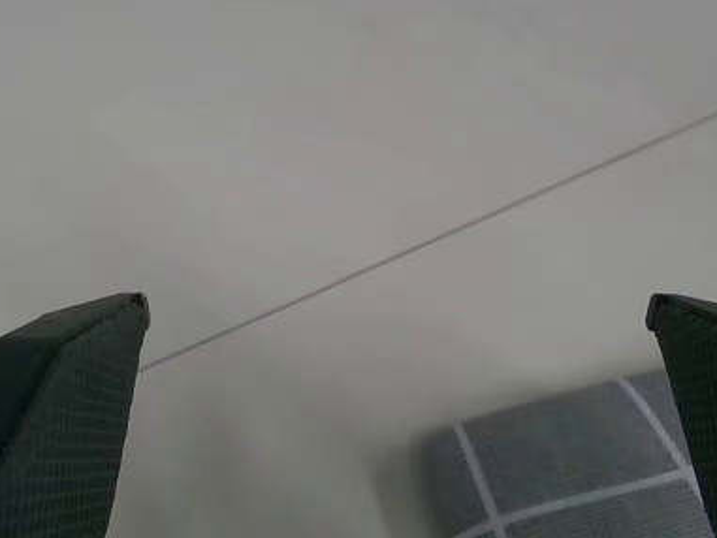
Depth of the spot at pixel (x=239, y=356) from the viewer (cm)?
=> 19.1
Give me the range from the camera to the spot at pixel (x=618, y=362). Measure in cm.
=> 18.8
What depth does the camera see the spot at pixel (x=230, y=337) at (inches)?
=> 7.7
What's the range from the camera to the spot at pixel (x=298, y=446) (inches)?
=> 6.7
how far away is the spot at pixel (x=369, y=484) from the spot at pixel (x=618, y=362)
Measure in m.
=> 0.071
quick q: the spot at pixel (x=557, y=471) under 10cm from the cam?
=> no
